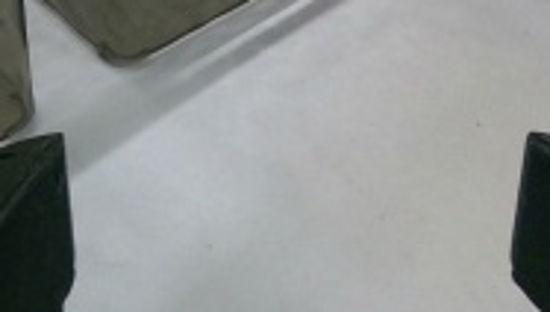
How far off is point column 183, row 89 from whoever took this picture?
225 mm
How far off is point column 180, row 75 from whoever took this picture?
229 mm
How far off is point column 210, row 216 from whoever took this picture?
196 mm
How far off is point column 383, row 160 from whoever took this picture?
224 mm
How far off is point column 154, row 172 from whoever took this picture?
201 mm
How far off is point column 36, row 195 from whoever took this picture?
85 mm
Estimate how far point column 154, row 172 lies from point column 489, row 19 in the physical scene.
174 mm
